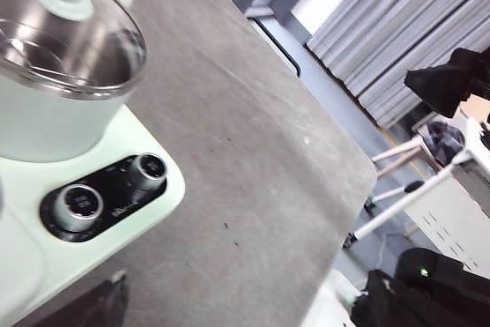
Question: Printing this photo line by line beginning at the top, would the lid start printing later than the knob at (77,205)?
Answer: no

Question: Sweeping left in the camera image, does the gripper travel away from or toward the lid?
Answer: toward

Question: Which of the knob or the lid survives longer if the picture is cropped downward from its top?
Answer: the knob

